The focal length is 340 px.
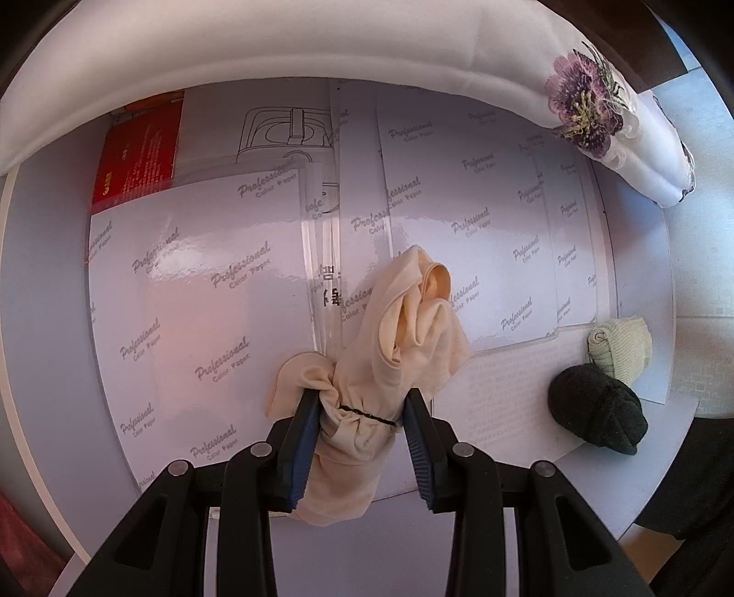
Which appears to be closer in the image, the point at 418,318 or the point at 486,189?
the point at 418,318

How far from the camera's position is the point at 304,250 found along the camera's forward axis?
0.518ft

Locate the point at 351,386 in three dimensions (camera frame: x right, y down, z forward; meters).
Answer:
(-0.002, 0.024, 0.102)

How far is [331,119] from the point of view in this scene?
0.158m

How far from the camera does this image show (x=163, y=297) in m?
0.144

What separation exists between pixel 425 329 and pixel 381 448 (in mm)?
44

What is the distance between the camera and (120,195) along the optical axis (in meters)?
0.136

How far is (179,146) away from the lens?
0.143m

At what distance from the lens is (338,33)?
0.066 m

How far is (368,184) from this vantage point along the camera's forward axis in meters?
0.162

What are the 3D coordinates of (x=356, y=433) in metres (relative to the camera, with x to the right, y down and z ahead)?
(0.000, 0.039, 0.099)

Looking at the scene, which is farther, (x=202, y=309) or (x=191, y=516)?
(x=202, y=309)

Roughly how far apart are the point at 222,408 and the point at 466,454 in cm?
12.6

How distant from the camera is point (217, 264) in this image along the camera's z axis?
149 mm

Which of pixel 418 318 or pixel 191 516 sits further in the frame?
pixel 418 318

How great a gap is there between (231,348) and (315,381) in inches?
2.69

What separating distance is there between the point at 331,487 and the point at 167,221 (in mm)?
146
